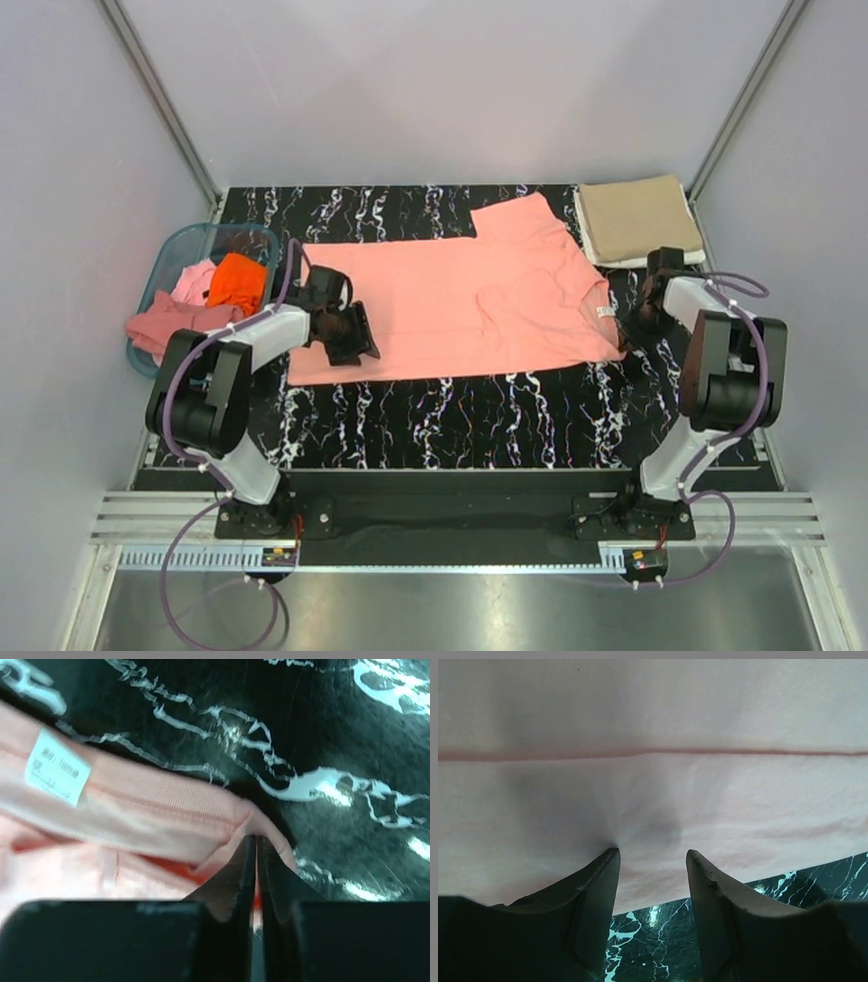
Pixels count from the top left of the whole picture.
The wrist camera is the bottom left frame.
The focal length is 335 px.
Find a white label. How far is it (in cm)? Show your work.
Location: (59, 768)
Edges: (30, 753), (87, 781)
Size in pixels = sqrt((87 - 30)^2 + (781 - 753)^2) = 64 px
Actual size ≈ 2.5 cm
Distance = focal length * actual size / size in pixels = 335 * 2.5 / 64 = 13.1 cm
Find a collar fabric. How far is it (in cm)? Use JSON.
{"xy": [137, 806], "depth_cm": 14.8}
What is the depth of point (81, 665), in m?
0.119
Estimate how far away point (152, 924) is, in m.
0.034
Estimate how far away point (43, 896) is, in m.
0.187
